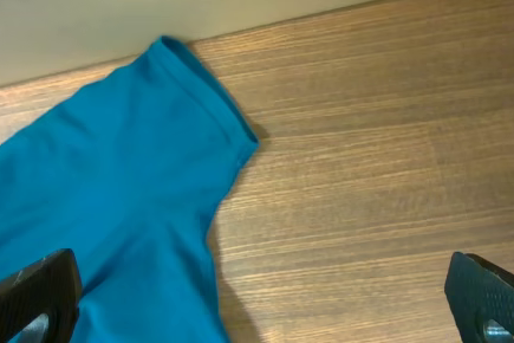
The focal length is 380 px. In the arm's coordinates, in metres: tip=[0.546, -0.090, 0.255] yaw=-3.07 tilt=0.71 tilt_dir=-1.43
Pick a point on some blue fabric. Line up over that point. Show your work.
Blue fabric: pixel (105, 182)
Where the gripper would land: (290, 246)
Error right in the picture ≈ -0.181 m
Error up in the picture ≈ 0.058 m
Picture right, in the arm's axes = (cos(yaw), sin(yaw)) = (cos(-3.07), sin(-3.07)) = (-0.997, -0.072)
Picture up, in the arm's axes = (-sin(yaw), cos(yaw)) = (0.072, -0.997)
Move = error right × picture right + error up × picture up = -0.181 × (-0.997, -0.072) + 0.058 × (0.072, -0.997) = (0.185, -0.045) m
Goal = tip + move = (0.546, -0.090) + (0.185, -0.045) = (0.731, -0.135) m
Distance to move = √(0.185² + (-0.045)²) = 0.190 m
Lined up to begin with (within 0.02 m)? 0.190 ≥ 0.02, so no
